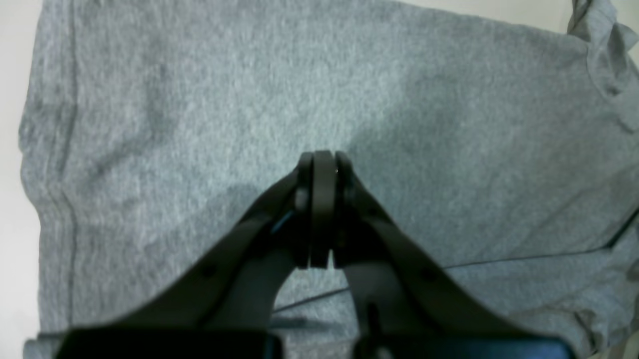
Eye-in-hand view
Can you tell how far point <166, 39> is from the camera in metres? Digits only.
Answer:
0.167
What's the length of the vector from point <359, 83> to point <146, 274> in metres? Digits only.
Answer:
0.191
Can you measure point <410, 320> to point <228, 176> in metres? Digits only.
Answer:
0.152
